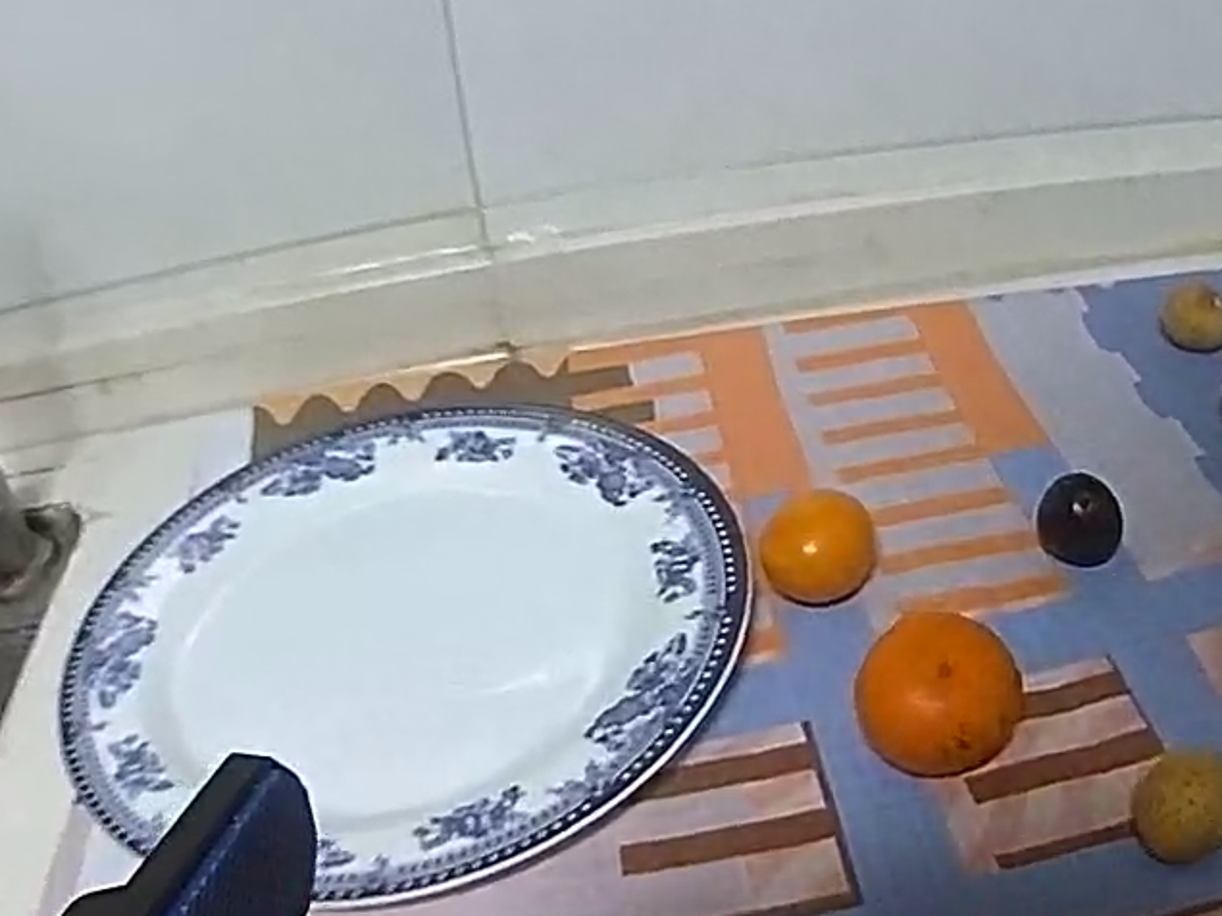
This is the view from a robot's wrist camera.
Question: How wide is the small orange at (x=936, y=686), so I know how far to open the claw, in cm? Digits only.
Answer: 4.1

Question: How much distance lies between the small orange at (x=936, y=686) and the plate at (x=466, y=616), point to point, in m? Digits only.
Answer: 0.151

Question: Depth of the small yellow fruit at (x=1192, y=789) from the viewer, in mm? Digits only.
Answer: 254

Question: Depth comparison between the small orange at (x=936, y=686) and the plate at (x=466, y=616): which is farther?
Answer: plate

